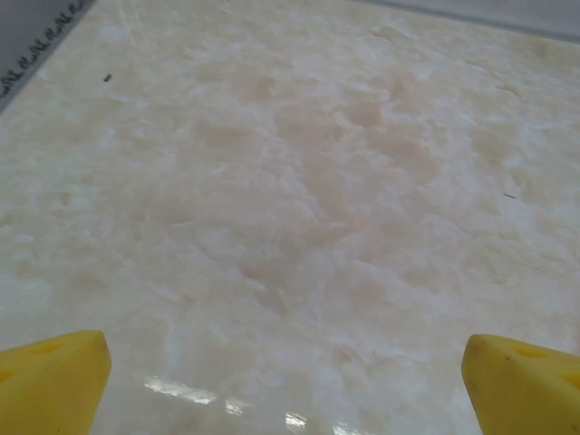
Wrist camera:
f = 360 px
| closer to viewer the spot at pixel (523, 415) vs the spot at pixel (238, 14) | the spot at pixel (523, 415) |
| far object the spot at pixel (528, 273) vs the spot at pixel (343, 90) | the spot at pixel (343, 90) |
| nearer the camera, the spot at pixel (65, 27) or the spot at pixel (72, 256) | the spot at pixel (72, 256) |
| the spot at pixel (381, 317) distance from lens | 27 cm |
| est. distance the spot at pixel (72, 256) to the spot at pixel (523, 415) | 30 cm |
